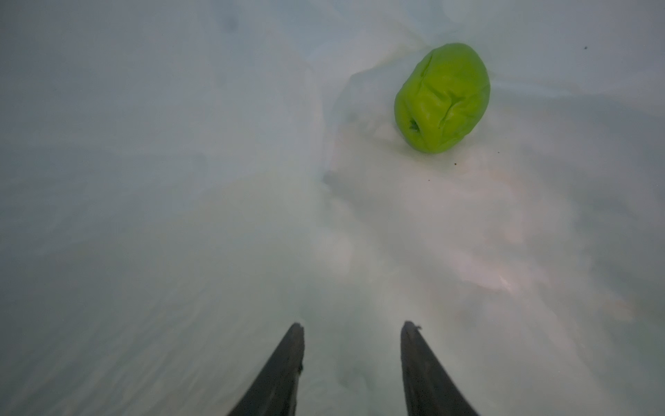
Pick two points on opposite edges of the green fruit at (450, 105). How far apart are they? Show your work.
Real size ≈ 6.3 cm
Edge pixels: (414, 69), (472, 128)
Apparent size = √((472 − 414)² + (128 − 69)²) = 83 px
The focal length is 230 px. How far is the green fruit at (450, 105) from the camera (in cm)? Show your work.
Distance = focal length × real size ÷ apparent size = 230 × 6.3 ÷ 83 = 17.5 cm
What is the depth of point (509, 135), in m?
0.22
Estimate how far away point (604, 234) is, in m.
0.17
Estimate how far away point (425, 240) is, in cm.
18.0
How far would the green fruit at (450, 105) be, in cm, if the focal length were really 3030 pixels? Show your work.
Distance = focal length × real size ÷ apparent size = 3030 × 6.3 ÷ 83 = 230.0 cm
